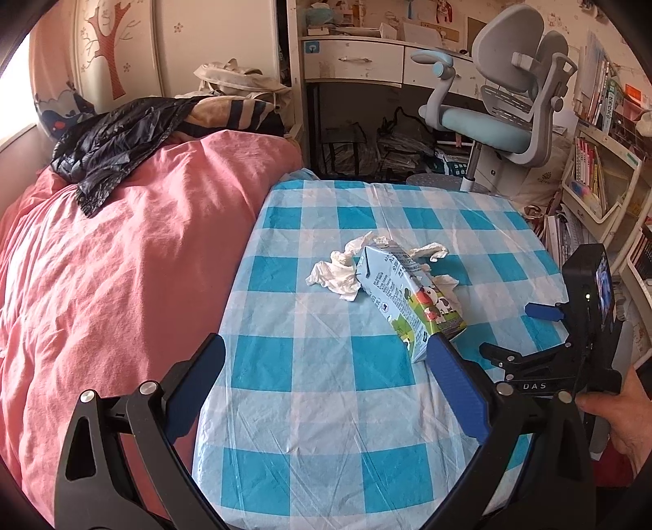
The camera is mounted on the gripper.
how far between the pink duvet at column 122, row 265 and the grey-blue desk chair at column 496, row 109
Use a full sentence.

A string stretched from the pink duvet at column 122, row 265 to the grey-blue desk chair at column 496, row 109 would measure 91.0 centimetres.

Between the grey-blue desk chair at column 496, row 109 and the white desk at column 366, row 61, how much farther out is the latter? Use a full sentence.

The extra depth of the white desk at column 366, row 61 over the grey-blue desk chair at column 496, row 109 is 27.6 centimetres.

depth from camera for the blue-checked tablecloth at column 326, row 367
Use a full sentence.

The blue-checked tablecloth at column 326, row 367 has a depth from the camera of 21.8 centimetres.

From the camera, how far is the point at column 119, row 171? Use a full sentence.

The camera sees the point at column 119, row 171 at a depth of 36.6 centimetres.

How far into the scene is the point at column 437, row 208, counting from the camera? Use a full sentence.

Along the camera's viewing axis, the point at column 437, row 208 is 40.0 centimetres out.

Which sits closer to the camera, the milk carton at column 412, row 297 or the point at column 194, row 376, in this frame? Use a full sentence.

Between the point at column 194, row 376 and the milk carton at column 412, row 297, the nearer to the camera turns out to be the point at column 194, row 376.

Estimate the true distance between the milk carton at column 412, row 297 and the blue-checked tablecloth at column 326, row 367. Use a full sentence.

The segment joining the milk carton at column 412, row 297 and the blue-checked tablecloth at column 326, row 367 has a length of 10.0 centimetres.

